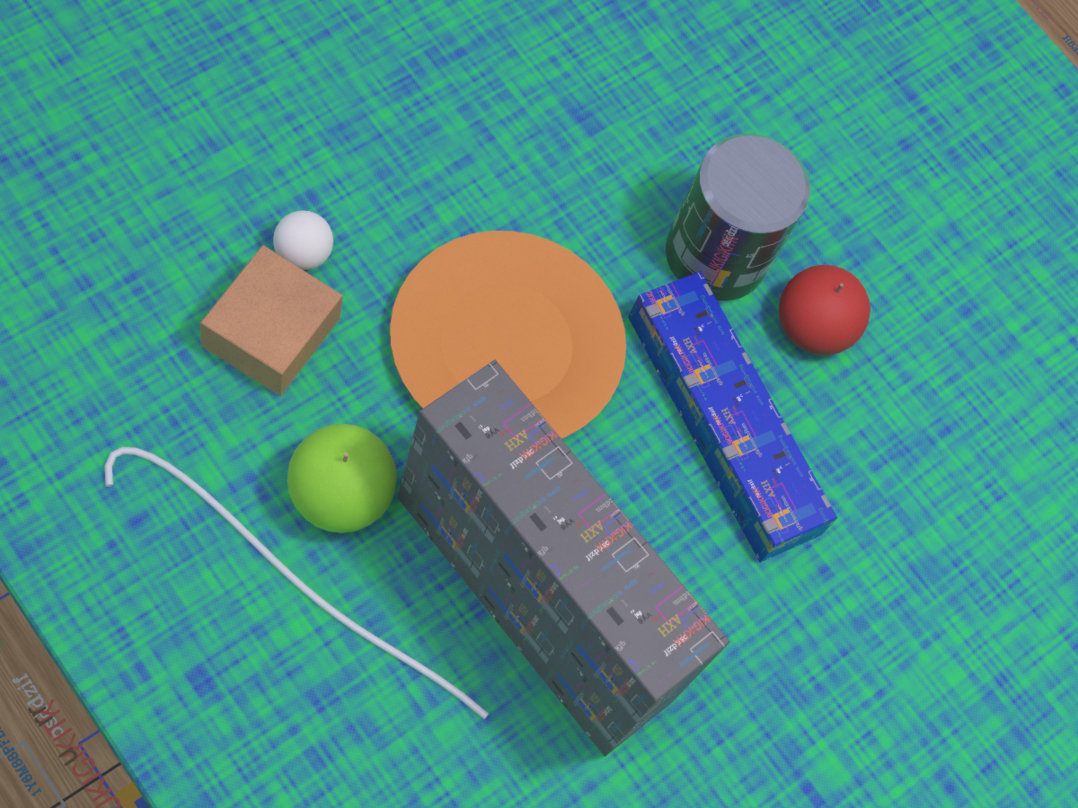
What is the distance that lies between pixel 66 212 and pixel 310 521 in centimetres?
28.0

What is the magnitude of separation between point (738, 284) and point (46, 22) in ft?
1.696

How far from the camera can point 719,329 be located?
121.0cm

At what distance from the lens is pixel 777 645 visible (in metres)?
1.170

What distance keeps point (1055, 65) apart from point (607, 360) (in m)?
0.454

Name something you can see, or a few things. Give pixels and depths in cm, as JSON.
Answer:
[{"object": "box", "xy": [731, 417], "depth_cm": 118.7}]

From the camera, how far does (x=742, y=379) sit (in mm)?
1199

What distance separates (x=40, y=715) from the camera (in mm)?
1904

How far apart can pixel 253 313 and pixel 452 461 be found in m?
0.205

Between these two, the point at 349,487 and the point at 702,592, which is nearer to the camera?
the point at 349,487

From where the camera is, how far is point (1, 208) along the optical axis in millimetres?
1202

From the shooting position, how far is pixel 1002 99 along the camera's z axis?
4.486 feet

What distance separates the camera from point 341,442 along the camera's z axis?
1.111m

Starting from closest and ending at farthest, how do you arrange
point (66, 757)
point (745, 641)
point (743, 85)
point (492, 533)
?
point (492, 533), point (745, 641), point (743, 85), point (66, 757)

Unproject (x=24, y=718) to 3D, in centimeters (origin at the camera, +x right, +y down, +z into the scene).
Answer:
(-54.2, 33.2, 190.0)

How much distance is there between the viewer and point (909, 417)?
49.19 inches

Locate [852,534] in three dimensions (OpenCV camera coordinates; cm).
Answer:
(21.0, 8.8, 120.8)

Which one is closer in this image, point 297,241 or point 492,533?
point 492,533
